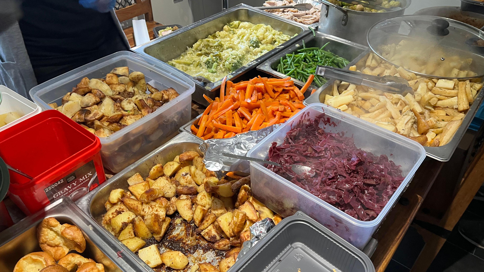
<question>Find the real distance, not the image one, between the shredded purple cabbage at pixel (337, 170) and the container of braised red cabbage at pixel (336, 174).</question>
<answer>approx. 0.9 centimeters</answer>
<question>When you look at this picture and think about how far things are from the camera, which would you say is nearer, the metal serving tongs at pixel (366, 80) or the container of braised red cabbage at pixel (336, 174)?</question>
<answer>the container of braised red cabbage</answer>
<question>What distance separates the metal serving tongs at pixel (366, 80) from the spot at (199, 39)?</question>
<answer>approx. 65.4 centimeters</answer>
